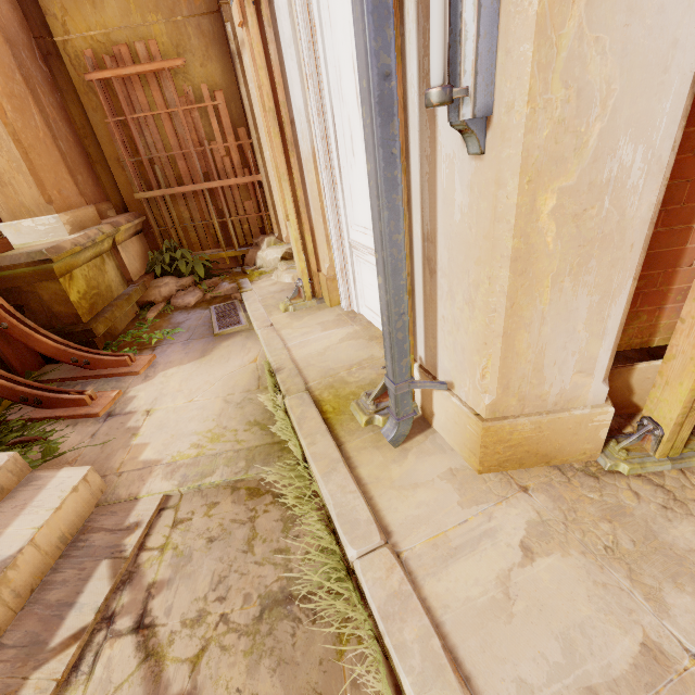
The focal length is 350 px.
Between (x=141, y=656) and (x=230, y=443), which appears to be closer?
(x=141, y=656)

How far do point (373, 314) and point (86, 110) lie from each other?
5.72 metres

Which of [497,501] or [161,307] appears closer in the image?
[497,501]

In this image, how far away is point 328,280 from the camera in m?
4.37

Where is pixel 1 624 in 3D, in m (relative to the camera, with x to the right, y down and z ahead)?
(-1.83, 1.47, 1.84)

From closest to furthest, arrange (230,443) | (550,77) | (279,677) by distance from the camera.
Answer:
(550,77) < (279,677) < (230,443)

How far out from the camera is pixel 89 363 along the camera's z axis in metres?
4.05

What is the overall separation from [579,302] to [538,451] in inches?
36.3

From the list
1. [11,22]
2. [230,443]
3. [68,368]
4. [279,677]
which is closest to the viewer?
[279,677]

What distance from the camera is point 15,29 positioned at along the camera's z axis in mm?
4566

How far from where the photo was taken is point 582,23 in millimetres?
1103

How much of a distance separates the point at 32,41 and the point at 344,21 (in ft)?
17.0

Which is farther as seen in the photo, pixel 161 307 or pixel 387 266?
pixel 161 307

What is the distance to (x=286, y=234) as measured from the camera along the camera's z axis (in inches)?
243

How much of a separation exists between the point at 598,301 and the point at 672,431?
941mm

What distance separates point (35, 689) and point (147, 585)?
53 centimetres

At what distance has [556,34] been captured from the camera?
111 cm

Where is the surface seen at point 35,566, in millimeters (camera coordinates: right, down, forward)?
(-1823, 1278, 2029)

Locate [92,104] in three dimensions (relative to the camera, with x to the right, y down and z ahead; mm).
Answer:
(-3973, -3787, 5422)

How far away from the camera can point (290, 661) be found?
5.26 ft

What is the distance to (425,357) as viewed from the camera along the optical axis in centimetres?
238

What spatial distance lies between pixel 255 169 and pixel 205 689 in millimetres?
6399

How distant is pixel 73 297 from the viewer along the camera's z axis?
14.1 feet
